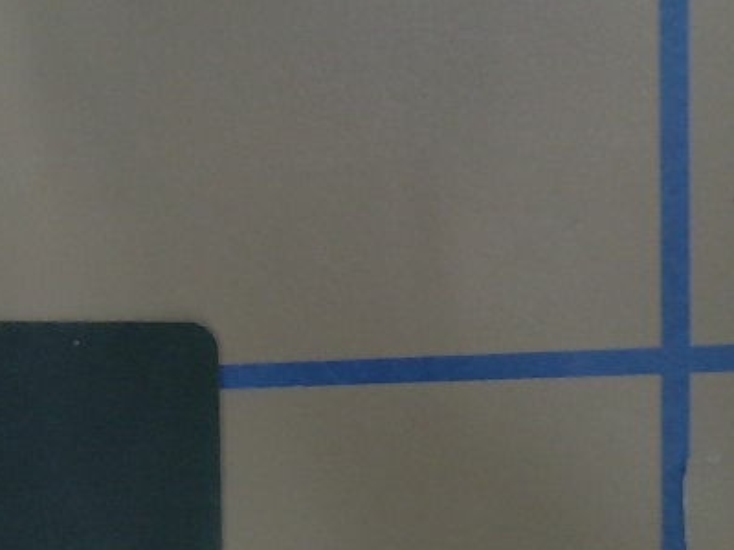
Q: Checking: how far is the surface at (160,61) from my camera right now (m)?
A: 0.319 metres
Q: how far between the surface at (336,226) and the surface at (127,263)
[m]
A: 0.083 metres
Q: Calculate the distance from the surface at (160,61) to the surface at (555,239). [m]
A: 0.161 metres
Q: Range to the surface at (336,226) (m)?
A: 0.317 metres
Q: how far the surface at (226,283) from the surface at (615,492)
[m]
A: 0.165 metres
